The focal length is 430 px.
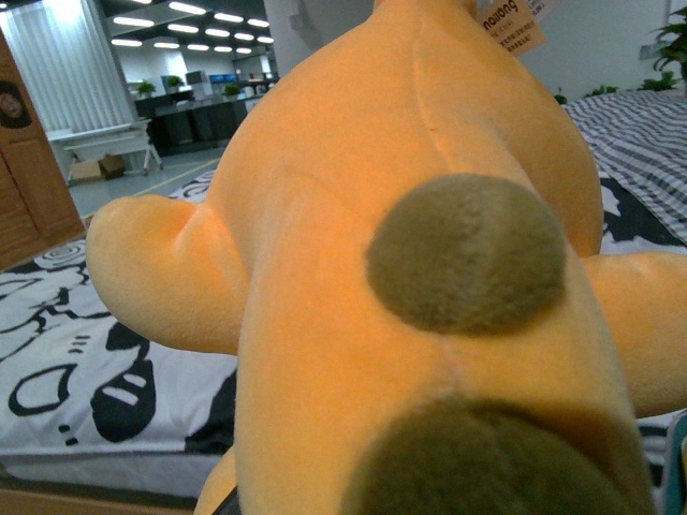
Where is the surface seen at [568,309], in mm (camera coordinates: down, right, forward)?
(9, 44, 83)

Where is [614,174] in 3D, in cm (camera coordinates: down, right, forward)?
(-15.5, 47.6, 74.4)

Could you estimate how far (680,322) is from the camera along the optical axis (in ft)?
0.336

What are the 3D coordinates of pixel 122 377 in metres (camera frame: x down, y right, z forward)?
(0.122, -0.233, 0.449)

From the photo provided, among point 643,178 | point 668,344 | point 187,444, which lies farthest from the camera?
point 643,178

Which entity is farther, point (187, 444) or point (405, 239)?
point (187, 444)

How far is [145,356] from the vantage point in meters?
0.473

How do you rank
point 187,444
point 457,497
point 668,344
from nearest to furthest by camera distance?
point 457,497 → point 668,344 → point 187,444

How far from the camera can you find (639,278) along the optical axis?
109mm

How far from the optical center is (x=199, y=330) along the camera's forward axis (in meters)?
0.113

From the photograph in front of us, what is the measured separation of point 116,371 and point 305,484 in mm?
457

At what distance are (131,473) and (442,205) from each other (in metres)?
0.472

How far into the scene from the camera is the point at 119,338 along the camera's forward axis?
0.520 m

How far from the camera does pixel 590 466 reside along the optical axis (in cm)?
7.2

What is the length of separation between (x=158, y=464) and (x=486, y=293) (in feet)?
1.436

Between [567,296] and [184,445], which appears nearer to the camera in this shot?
[567,296]

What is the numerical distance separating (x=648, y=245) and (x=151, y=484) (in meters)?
0.611

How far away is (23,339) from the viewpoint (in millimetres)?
551

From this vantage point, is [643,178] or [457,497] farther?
[643,178]

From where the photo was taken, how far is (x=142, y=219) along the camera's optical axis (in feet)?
0.383

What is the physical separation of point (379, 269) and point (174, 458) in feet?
1.328

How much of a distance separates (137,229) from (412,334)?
80 millimetres

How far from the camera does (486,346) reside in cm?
7.8
